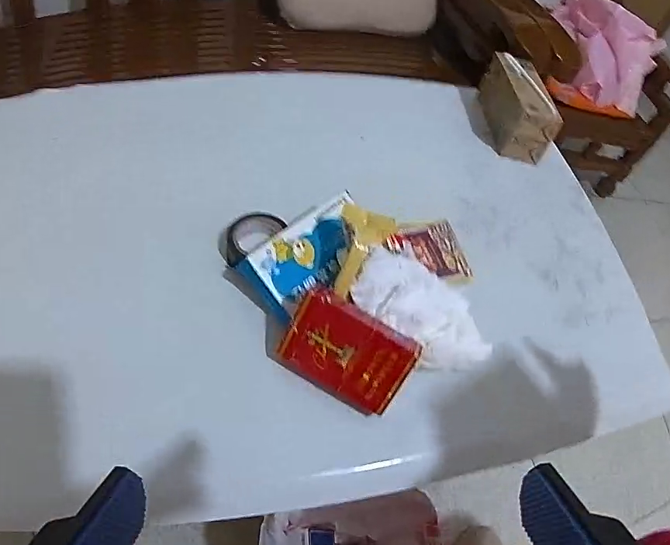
Input: Depth-wise, which is further back, point [210, 240] or point [390, 8]?
Output: point [390, 8]
Input: What's the depth to the flat red rectangular carton at [346, 350]?
Output: 0.317m
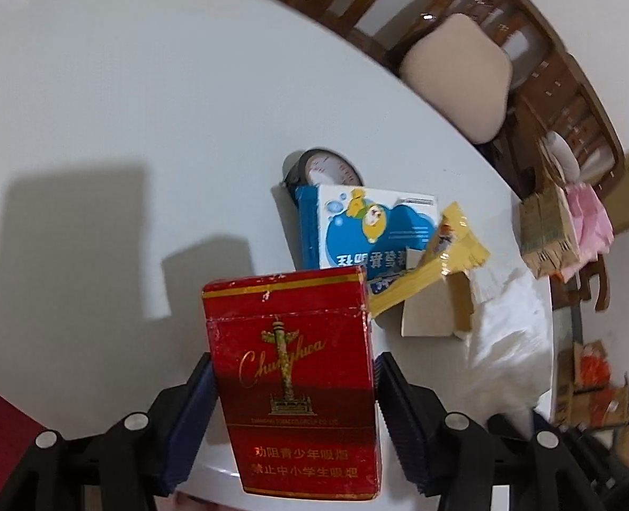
Input: Depth-wise, which is further back, point [186, 393] or the round clock at [325, 168]?
Output: the round clock at [325, 168]
Input: What's the depth to the cartoon bear at [367, 232]?
Output: 0.200m
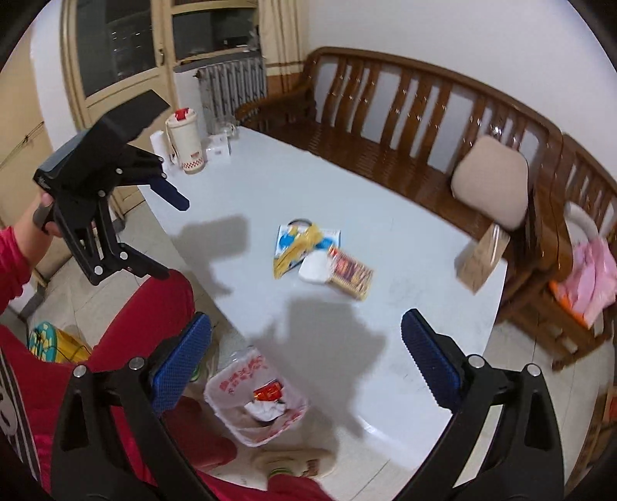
Input: Depth-wise, which is further back, the white trash bag at [257, 401] or point [374, 212]?
Output: the white trash bag at [257, 401]
Input: What's the depth to point [131, 221]?
Output: 1.260m
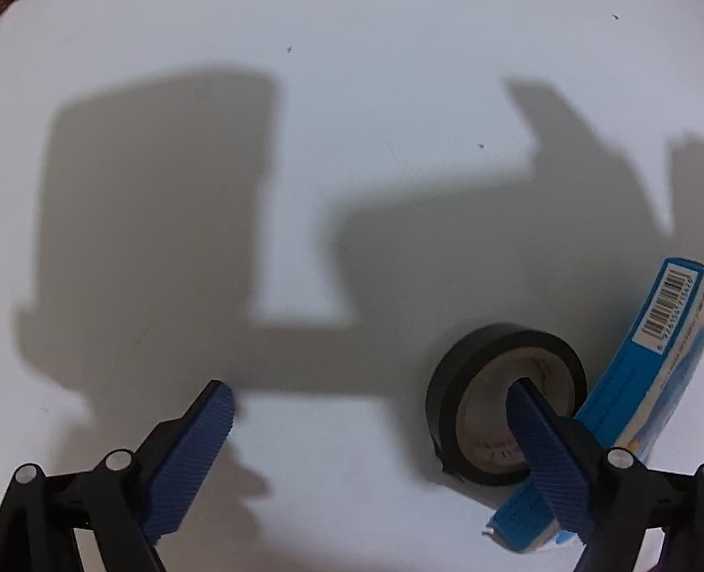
Input: Depth-wise, which is further back, point [416, 374] or point [600, 459]?
Output: point [416, 374]
Input: What's the depth to the round white table at [372, 26]?
Output: 0.113m
